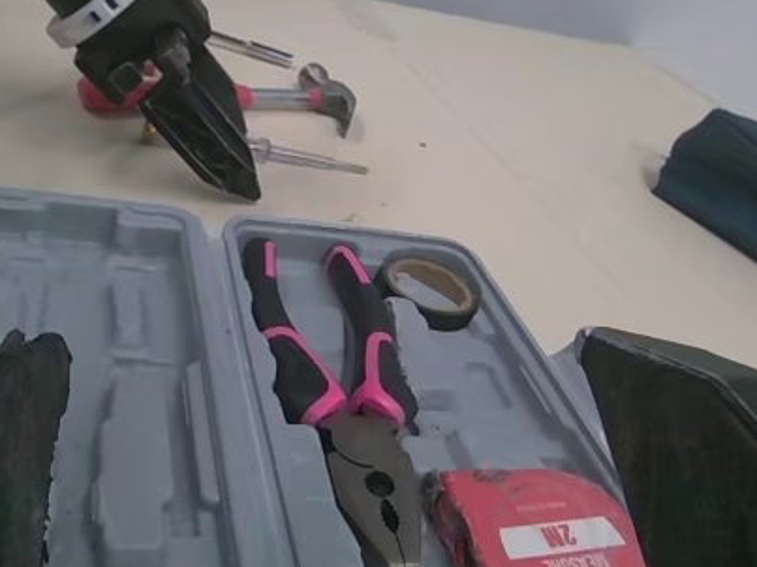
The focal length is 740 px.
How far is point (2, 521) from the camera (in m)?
0.074
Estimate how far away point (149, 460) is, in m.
0.207
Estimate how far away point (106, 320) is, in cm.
25.3
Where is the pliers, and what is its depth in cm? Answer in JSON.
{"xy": [357, 419], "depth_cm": 23.5}
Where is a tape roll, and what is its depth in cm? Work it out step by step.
Pixel: (423, 282)
Edges: (382, 269), (475, 315)
Span in pixels = sqrt((475 - 382)^2 + (315 - 269)^2) = 104 px
Real span: about 4.3 cm
Distance = focal length * real span / span in pixels = 740 * 4.3 / 104 = 30.6 cm
